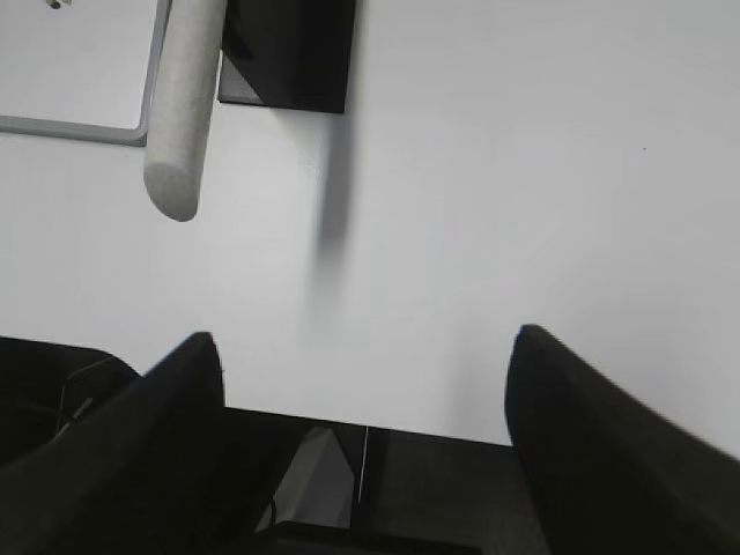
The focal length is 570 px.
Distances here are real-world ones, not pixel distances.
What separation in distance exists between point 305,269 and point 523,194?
13.6 centimetres

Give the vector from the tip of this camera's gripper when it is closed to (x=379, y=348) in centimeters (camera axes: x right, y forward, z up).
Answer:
(0.6, 21.3, -2.9)

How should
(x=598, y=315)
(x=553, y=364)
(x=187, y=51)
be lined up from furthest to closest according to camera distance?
1. (x=598, y=315)
2. (x=187, y=51)
3. (x=553, y=364)

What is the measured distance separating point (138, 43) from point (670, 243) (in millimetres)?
335

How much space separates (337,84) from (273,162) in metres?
0.060

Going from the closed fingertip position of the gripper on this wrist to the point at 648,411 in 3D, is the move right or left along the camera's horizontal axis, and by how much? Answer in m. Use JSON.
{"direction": "right", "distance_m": 0.043}

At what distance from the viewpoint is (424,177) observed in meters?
0.337

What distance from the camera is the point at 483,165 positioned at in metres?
0.335

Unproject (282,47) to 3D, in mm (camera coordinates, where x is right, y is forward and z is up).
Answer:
(-47, 299, 109)

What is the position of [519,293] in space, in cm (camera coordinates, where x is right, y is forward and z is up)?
(8.6, 33.0, -2.1)

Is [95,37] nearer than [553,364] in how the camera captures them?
No

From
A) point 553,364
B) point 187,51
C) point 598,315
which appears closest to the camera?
point 553,364

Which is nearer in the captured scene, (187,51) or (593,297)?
(187,51)

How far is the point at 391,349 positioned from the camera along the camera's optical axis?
33.4 centimetres

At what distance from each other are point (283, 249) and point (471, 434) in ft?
0.506

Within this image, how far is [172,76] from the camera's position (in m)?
0.199

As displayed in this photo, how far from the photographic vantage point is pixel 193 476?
0.104 m

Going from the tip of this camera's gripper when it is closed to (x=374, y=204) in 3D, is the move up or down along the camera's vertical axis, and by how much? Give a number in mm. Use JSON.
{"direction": "up", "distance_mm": 57}

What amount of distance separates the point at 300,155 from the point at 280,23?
7.8 cm

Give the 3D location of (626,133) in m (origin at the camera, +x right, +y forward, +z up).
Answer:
(0.146, 0.329, 0.071)

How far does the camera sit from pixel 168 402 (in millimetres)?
91

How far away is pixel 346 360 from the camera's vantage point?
33.5 cm

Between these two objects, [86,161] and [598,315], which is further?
[86,161]

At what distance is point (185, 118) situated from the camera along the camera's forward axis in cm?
19.7

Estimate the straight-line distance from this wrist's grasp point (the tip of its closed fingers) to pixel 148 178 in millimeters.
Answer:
121

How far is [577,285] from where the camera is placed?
0.328 m

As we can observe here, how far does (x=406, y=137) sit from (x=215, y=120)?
0.384 ft
